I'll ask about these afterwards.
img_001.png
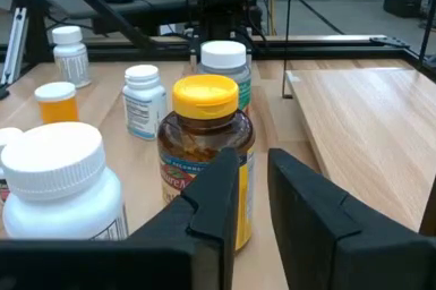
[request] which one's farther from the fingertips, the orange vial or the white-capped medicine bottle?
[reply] the orange vial
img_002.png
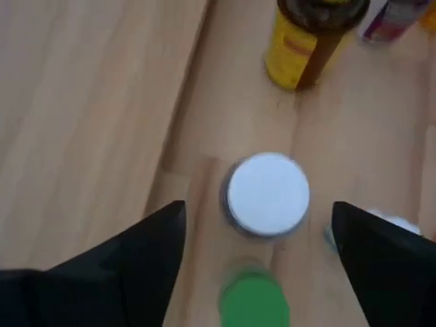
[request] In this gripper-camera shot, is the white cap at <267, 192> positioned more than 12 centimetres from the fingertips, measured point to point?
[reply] no
